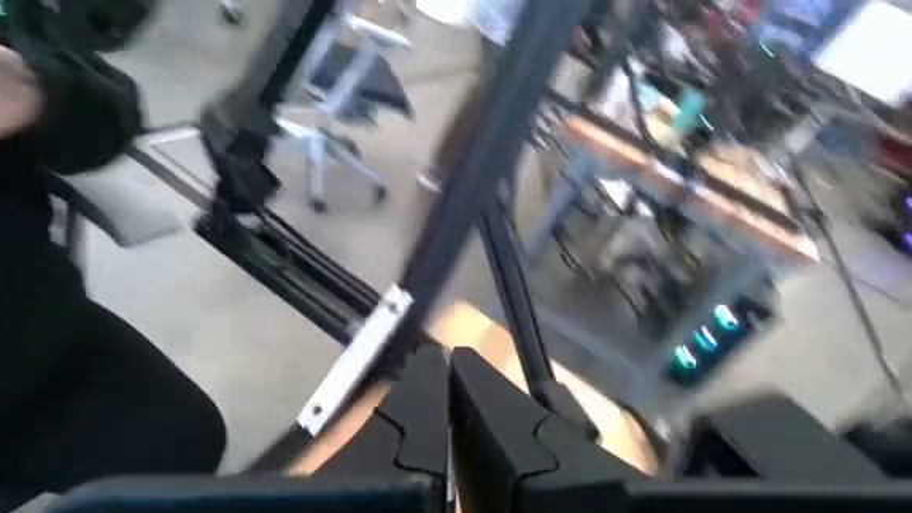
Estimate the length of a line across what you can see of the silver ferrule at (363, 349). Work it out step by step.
Physical span ~ 15.3 cm
Opposite edges: (307, 430), (404, 291)
Apparent span = sqrt((404 - 307)**2 + (430 - 291)**2) = 169 px
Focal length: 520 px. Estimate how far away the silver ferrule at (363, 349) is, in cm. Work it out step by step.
Distance = focal length * physical span / apparent span = 520 * 15.3 / 169 = 47.1 cm
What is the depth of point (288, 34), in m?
0.513
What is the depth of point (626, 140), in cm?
155.9
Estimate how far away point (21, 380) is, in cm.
54.4
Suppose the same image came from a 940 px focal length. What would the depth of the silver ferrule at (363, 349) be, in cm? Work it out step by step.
Distance = focal length * physical span / apparent span = 940 * 15.3 / 169 = 85.1 cm
